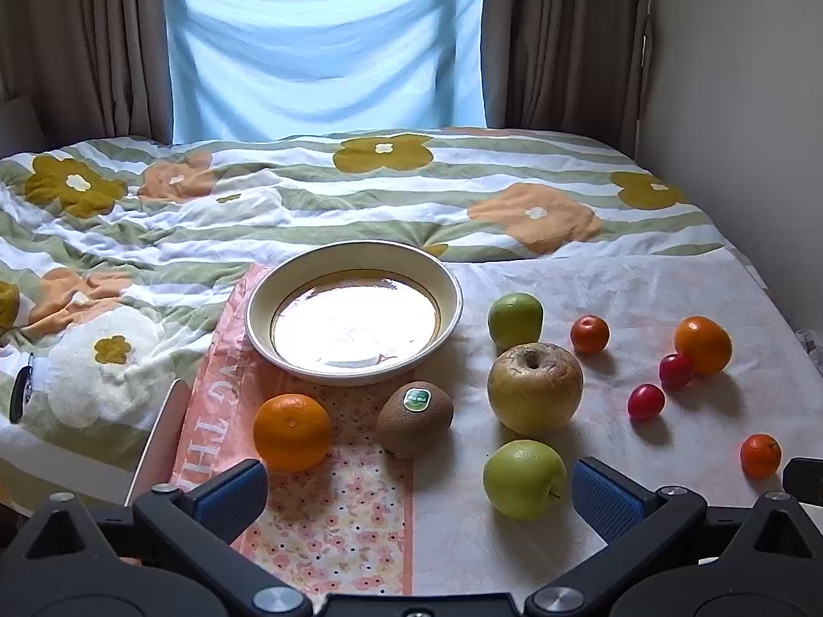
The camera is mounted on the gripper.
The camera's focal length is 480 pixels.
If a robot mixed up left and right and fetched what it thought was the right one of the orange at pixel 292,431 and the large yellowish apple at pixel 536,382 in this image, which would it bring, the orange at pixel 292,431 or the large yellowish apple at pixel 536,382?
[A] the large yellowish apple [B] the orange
B
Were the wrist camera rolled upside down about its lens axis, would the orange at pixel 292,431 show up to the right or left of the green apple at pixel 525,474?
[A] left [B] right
B
